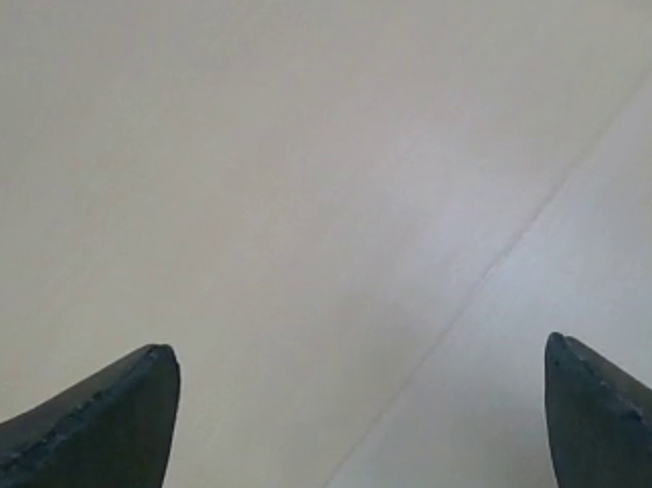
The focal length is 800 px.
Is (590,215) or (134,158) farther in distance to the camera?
(134,158)

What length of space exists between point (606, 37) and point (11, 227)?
250mm

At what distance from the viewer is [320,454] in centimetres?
23.3

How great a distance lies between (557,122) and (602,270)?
0.164ft

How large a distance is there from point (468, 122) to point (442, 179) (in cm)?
2.0

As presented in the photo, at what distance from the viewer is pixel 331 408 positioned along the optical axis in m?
0.24

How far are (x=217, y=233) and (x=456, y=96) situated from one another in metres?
0.10

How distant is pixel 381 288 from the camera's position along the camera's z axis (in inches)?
9.62

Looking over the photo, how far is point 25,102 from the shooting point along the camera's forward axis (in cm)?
37.8

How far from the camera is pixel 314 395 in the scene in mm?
241

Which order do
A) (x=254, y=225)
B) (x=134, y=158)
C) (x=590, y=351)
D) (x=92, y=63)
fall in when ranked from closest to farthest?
(x=590, y=351)
(x=254, y=225)
(x=134, y=158)
(x=92, y=63)

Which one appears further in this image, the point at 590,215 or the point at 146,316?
the point at 146,316

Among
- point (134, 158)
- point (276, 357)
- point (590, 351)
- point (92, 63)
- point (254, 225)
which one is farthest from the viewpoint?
point (92, 63)

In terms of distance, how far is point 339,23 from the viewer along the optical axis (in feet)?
0.97

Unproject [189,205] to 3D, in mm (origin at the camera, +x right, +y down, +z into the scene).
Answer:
(-50, -14, 299)

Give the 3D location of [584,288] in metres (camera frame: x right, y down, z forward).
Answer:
(0.070, 0.012, 0.212)

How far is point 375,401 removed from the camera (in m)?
0.23

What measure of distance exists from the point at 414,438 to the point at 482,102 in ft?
0.35

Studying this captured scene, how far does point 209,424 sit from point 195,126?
0.387 feet

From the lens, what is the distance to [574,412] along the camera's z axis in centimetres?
12.7

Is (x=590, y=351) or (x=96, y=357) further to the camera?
(x=96, y=357)

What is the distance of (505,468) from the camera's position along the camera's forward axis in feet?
0.67

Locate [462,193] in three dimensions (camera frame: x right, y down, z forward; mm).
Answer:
(42, -15, 242)
